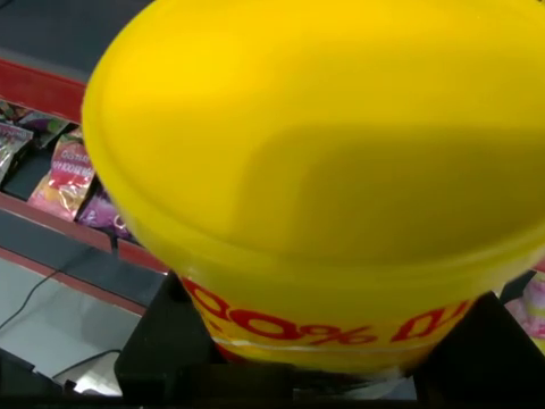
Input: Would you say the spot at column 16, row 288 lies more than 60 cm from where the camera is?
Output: yes
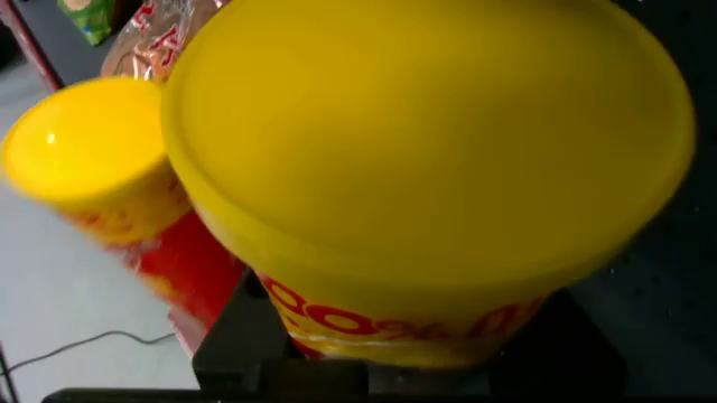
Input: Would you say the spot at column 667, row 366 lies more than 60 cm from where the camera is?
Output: no
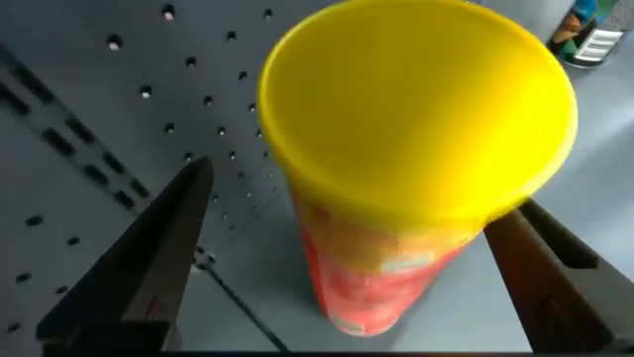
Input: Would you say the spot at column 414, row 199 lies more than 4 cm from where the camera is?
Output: yes
